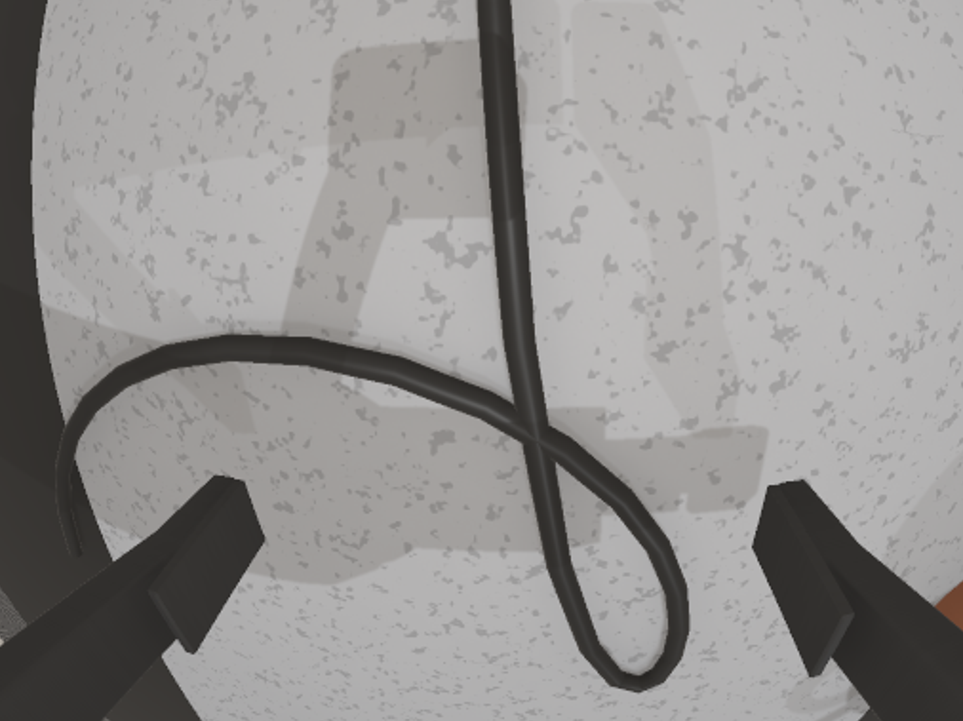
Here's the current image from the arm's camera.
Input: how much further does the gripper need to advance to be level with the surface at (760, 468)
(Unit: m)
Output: About 0.022 metres
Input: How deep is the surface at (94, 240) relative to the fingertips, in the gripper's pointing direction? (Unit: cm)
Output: About 2.3 centimetres
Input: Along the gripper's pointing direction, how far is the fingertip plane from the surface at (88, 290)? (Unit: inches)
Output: About 0.9 inches
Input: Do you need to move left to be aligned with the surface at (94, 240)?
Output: Yes
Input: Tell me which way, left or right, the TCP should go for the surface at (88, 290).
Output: Left
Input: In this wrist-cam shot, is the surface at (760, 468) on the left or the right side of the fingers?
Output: Right
